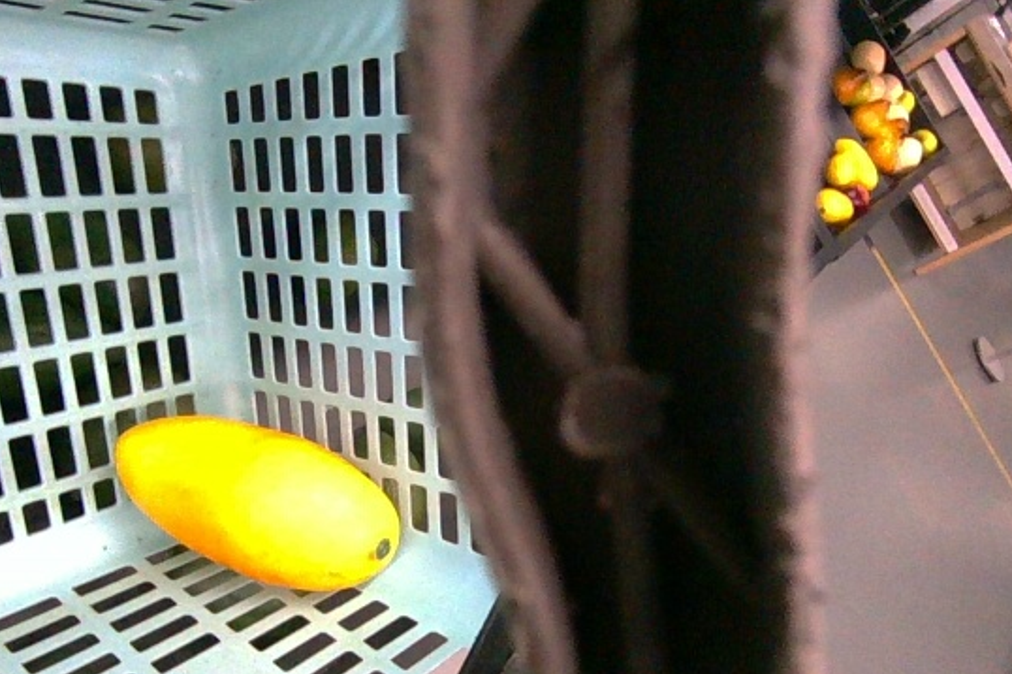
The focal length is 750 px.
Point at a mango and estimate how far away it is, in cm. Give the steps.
Position in the image: (256, 501)
Opposite edges: (120, 438), (391, 559)
Size in the image = sqrt((391 - 120)^2 + (559 - 438)^2) = 297 px
Real size ≈ 11.8 cm
Distance from the camera = focal length * real size / size in the image = 750 * 11.8 / 297 = 29.8 cm
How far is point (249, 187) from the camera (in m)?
0.297
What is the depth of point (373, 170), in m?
0.262
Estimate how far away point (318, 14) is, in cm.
25.4
